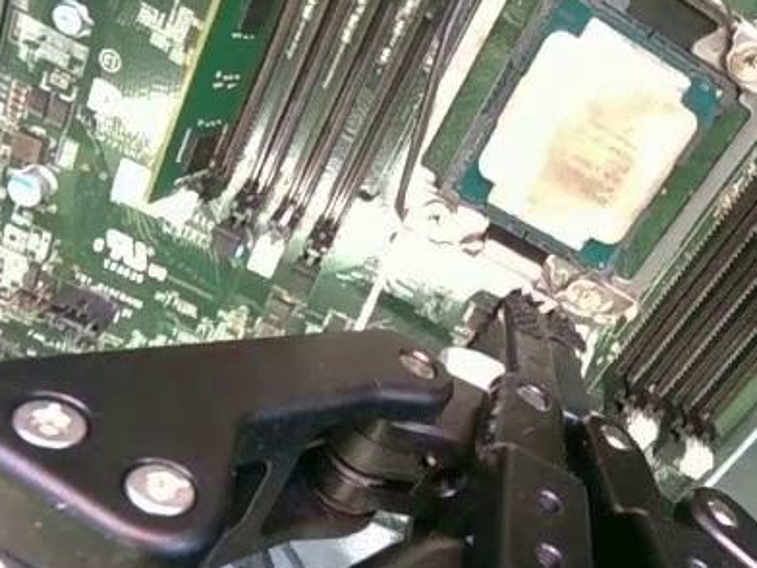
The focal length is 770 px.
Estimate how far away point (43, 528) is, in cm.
6.4
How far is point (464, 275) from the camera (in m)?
0.203
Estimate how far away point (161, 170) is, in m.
0.166
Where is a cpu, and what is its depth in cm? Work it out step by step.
Position in the image: (593, 113)
Edges: (533, 226), (643, 49)
Span in the image = √((643 - 533)² + (226 - 49)²) = 208 px
Actual span ≈ 4.9 cm
Distance from the camera = focal length · actual span / span in the image = 770 · 4.9 / 208 = 18.1 cm
